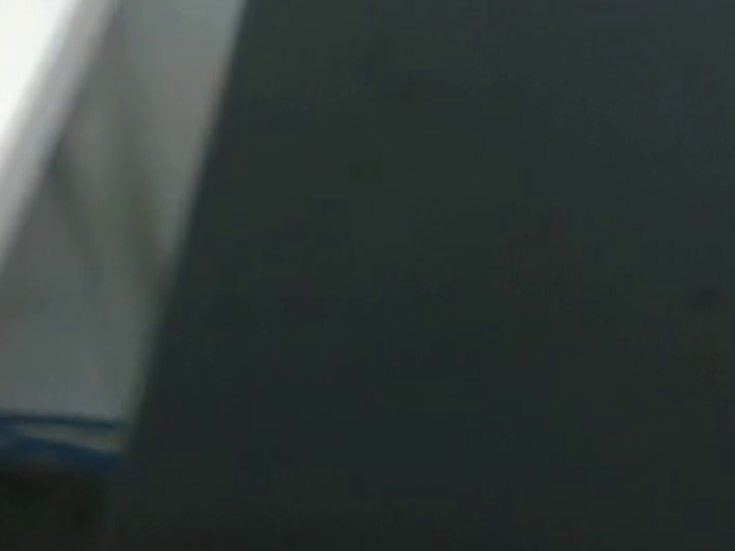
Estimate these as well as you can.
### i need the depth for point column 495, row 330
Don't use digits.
Forty-seven centimetres.

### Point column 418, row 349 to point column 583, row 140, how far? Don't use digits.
Thirteen centimetres.

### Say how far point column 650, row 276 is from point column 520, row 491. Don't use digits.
Eleven centimetres.

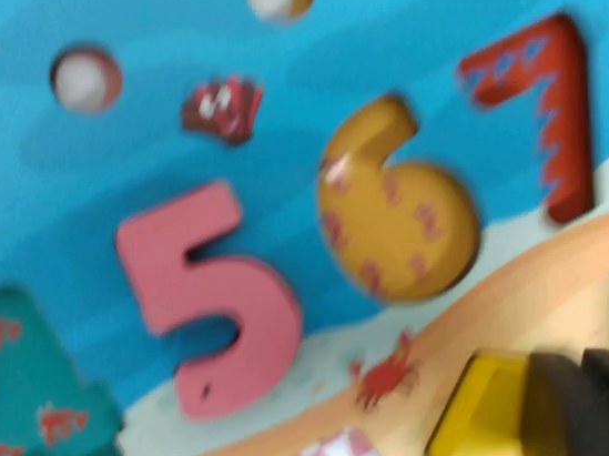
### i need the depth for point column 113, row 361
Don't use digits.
Eleven centimetres.

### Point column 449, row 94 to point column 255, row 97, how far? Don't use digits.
Three centimetres.

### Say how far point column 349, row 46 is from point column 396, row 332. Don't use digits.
Five centimetres.

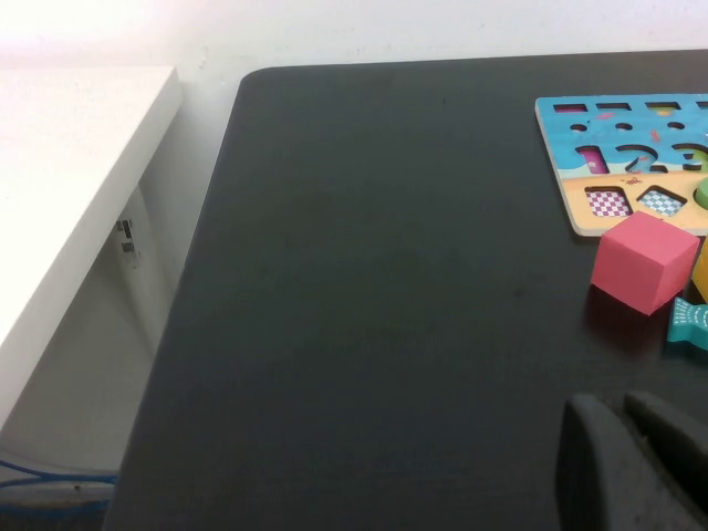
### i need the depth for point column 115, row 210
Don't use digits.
Fifty-one centimetres.

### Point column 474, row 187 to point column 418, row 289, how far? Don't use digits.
Twelve centimetres.

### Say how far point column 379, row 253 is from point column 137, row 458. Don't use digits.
Nineteen centimetres.

